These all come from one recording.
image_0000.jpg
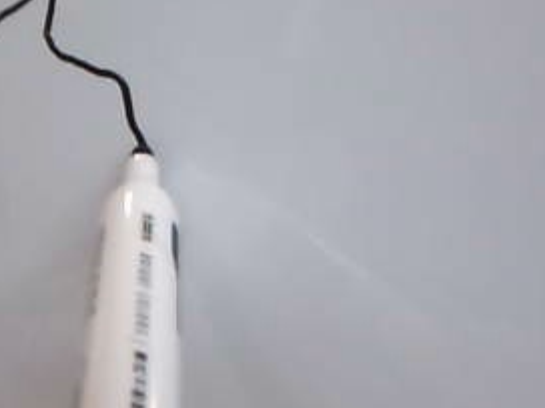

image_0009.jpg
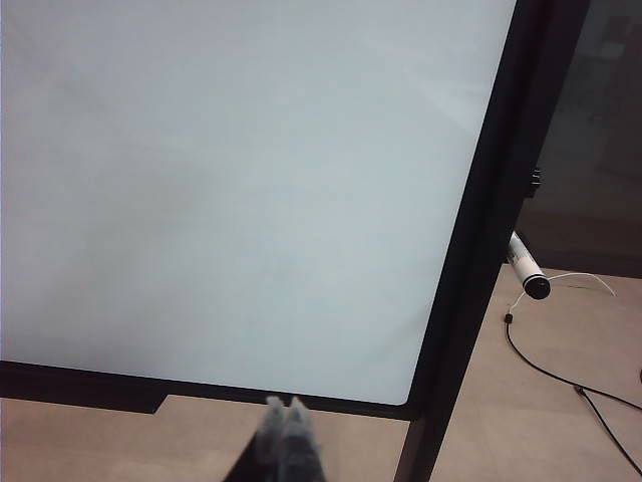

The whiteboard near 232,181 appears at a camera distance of 0.329 meters.
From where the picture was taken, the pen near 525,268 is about 0.308 meters away.
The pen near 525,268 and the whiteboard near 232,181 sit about 0.212 meters from each other.
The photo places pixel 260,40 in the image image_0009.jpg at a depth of 0.286 meters.
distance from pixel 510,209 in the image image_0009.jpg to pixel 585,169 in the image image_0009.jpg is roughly 1.988 meters
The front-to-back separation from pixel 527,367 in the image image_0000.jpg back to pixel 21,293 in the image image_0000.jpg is 0.028 meters.
